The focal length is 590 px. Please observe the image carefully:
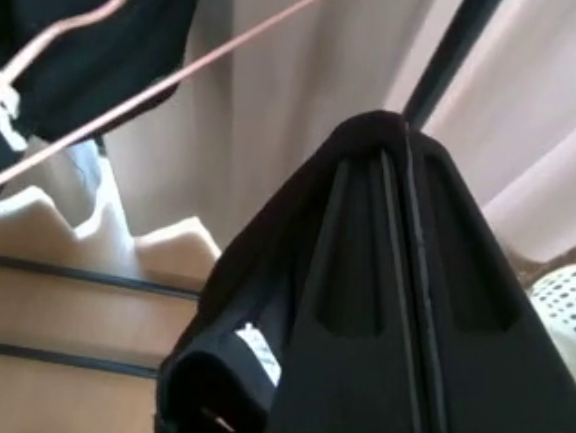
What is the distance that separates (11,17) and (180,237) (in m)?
0.926

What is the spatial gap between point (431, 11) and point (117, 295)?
0.944 meters

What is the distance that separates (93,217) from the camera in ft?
4.406

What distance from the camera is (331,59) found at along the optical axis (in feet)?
2.468

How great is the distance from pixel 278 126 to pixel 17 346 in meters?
0.712

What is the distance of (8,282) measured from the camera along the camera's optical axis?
4.183ft

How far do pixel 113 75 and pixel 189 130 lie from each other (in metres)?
0.344

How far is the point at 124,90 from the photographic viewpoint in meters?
0.655

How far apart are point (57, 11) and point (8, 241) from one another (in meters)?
0.949

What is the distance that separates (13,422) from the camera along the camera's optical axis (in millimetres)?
1173

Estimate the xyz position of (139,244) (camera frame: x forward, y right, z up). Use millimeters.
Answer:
(1340, -319, -60)

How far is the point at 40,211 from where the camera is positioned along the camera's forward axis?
134.4cm

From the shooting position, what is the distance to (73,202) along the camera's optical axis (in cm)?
124.7

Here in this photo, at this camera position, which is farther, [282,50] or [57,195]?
[57,195]

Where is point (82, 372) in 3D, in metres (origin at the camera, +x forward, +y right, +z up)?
(1.223, -0.395, -0.301)

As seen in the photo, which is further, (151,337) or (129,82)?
(151,337)

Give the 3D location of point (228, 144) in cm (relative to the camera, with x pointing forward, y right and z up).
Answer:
(88.0, -8.5, 10.6)

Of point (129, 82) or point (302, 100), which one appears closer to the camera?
point (129, 82)

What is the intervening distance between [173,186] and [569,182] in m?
0.704

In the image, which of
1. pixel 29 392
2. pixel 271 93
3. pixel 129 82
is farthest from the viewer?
pixel 29 392

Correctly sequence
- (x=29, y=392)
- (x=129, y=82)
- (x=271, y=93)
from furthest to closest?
(x=29, y=392) → (x=271, y=93) → (x=129, y=82)

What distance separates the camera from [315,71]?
794 mm

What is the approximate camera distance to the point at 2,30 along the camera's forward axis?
452 millimetres
